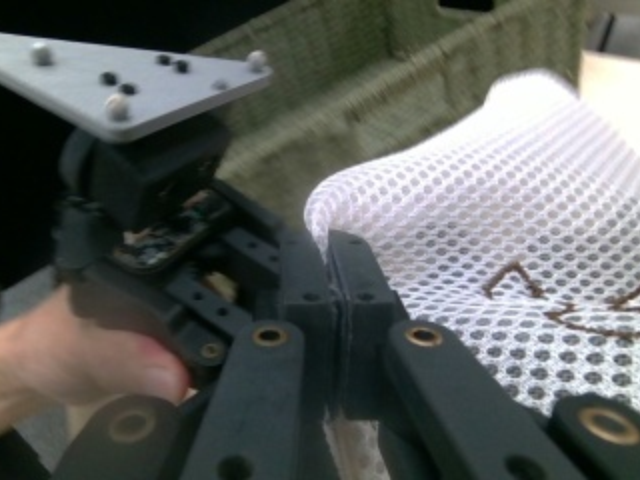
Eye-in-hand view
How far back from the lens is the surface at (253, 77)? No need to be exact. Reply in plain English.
The distance from the camera to the surface at (253, 77) is 13 centimeters.
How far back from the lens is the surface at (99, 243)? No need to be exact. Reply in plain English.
The distance from the camera to the surface at (99, 243) is 14 centimeters.
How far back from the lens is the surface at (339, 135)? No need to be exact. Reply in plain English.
The distance from the camera to the surface at (339, 135) is 30 centimeters.
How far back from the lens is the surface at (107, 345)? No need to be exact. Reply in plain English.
The distance from the camera to the surface at (107, 345) is 15 centimeters.
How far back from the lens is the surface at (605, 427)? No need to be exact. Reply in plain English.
The distance from the camera to the surface at (605, 427) is 6 centimeters.
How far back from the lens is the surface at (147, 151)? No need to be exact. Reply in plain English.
The distance from the camera to the surface at (147, 151) is 12 centimeters.
